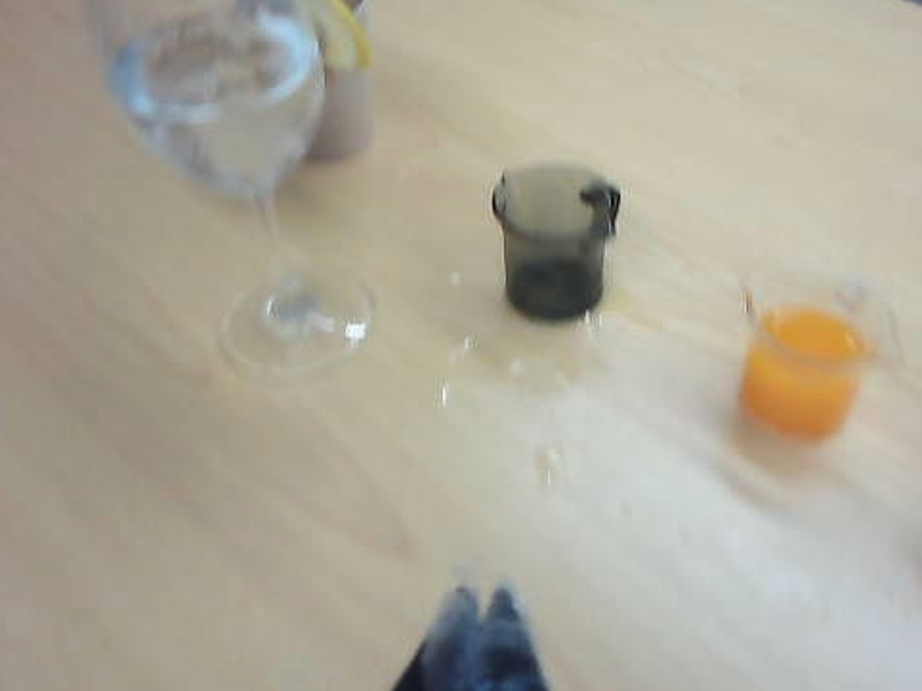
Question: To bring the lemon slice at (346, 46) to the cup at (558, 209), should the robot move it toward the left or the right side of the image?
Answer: right

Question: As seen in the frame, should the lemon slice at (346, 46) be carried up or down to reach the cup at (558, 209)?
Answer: down

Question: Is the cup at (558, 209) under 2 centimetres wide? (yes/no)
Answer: no

